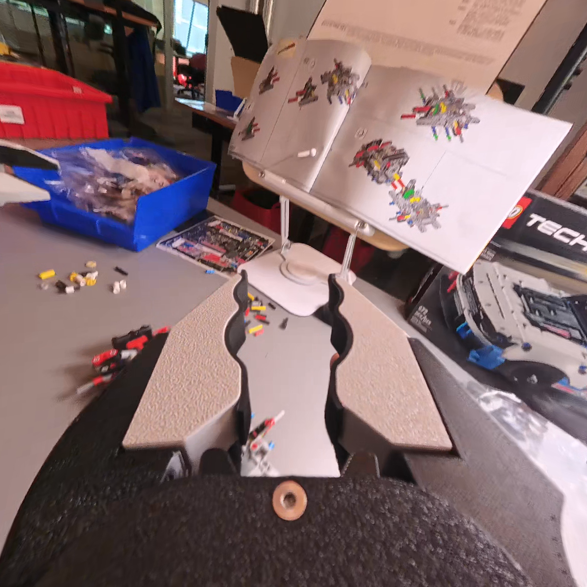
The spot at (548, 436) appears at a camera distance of 350 mm.
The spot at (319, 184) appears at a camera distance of 431 mm.
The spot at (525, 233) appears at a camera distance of 382 mm.
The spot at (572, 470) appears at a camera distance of 312 mm.
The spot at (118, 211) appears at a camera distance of 503 mm.
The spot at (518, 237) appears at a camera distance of 388 mm.
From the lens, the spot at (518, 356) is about 409 mm away.
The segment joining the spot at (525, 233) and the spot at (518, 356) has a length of 173 mm.
